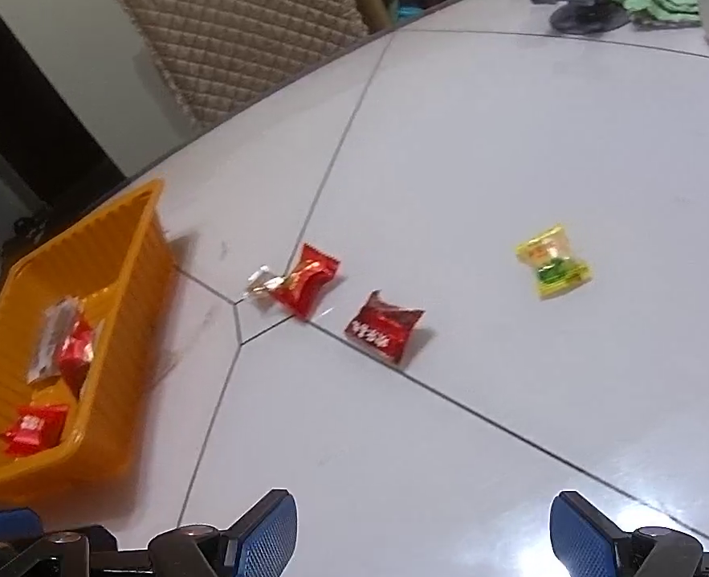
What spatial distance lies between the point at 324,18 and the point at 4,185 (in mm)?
2549

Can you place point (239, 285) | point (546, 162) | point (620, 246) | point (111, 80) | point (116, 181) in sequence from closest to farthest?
1. point (620, 246)
2. point (546, 162)
3. point (239, 285)
4. point (111, 80)
5. point (116, 181)

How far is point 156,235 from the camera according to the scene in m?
0.498

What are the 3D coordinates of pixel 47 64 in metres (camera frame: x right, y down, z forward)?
(-0.799, -0.591, 1.331)

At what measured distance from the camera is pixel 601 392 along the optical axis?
0.278 metres

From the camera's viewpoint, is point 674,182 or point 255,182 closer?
point 674,182

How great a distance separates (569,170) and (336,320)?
0.191m

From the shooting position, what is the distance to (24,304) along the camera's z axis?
0.550 meters

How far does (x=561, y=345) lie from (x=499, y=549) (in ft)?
0.378

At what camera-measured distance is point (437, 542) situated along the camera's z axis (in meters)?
0.265

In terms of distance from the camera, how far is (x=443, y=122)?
1.638 feet

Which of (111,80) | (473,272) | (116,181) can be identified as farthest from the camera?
(116,181)

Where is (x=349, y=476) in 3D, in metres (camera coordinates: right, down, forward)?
(-0.004, 0.101, 0.311)

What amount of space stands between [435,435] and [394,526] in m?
0.053

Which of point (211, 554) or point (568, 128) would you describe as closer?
point (211, 554)

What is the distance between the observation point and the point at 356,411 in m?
0.339

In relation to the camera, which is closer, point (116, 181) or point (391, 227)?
point (391, 227)

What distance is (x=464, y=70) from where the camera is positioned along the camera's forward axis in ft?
1.800

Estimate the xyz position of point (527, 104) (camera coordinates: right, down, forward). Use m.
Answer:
(0.139, -0.154, 0.466)

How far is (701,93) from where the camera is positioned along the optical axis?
392 millimetres

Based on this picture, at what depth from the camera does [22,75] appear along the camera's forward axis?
2624mm

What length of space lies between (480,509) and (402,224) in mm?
223

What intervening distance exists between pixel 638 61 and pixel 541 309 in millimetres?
278
